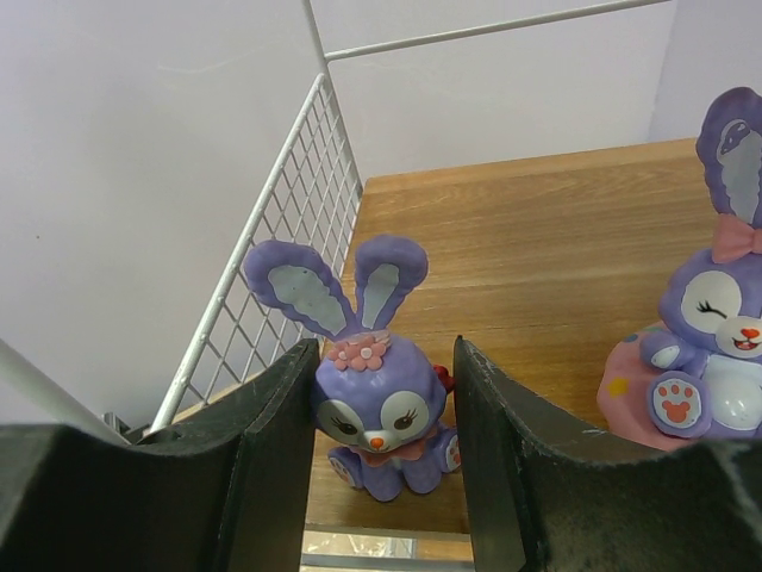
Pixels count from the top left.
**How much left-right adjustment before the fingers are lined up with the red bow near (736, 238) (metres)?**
About 0.088 metres right.

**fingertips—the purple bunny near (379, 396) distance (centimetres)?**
3.9 centimetres, roughly.

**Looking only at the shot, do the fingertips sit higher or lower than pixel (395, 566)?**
In the shot, the fingertips appear higher than pixel (395, 566).

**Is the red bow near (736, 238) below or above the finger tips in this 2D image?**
The red bow near (736, 238) appears above the finger tips in the 2D image.

